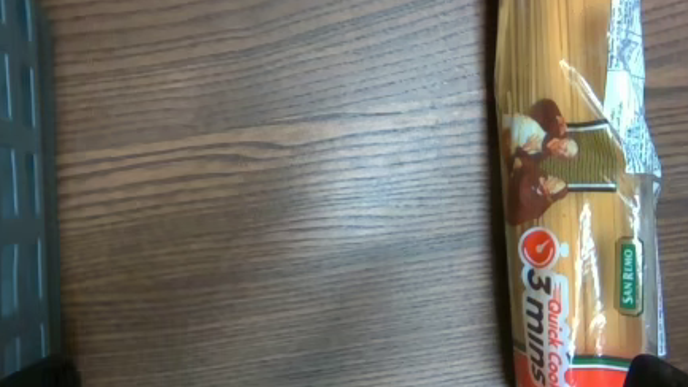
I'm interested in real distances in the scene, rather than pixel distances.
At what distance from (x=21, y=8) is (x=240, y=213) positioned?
0.131 m

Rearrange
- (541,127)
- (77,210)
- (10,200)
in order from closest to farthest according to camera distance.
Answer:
(10,200), (541,127), (77,210)

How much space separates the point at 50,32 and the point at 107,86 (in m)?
0.037

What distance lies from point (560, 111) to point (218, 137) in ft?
0.540

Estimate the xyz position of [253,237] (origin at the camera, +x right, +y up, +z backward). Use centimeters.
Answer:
(-4.7, -2.3, -26.6)

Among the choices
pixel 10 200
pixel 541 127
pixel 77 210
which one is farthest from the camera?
pixel 77 210

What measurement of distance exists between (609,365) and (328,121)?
0.564 feet

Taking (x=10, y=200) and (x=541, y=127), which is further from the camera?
(x=541, y=127)

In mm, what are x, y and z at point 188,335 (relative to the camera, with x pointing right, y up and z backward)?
(-80, -73, -264)

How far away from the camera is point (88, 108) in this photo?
0.261 m

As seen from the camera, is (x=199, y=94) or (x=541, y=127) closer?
(x=541, y=127)

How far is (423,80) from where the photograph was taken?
272mm

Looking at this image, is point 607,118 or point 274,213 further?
point 274,213

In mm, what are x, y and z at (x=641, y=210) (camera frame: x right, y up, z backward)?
(126, -7, -218)

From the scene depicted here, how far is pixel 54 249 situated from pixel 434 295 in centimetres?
19.4

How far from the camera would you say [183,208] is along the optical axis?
10.39 inches

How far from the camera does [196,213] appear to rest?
26.4 centimetres

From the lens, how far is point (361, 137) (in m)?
0.269

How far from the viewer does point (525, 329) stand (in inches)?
9.61

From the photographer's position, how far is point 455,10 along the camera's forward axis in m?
0.273

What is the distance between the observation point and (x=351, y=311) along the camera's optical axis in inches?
10.59

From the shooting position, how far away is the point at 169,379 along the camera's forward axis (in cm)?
26.3

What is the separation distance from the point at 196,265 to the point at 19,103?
0.108 m
